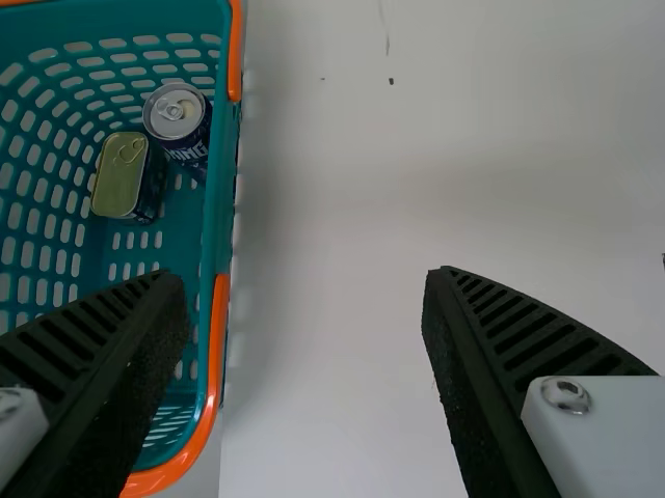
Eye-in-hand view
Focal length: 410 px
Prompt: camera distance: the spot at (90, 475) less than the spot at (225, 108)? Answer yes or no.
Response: Yes

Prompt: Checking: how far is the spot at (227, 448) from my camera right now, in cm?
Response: Looks like 28.1 centimeters.

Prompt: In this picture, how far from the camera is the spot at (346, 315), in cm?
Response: The depth is 29.6 centimeters.

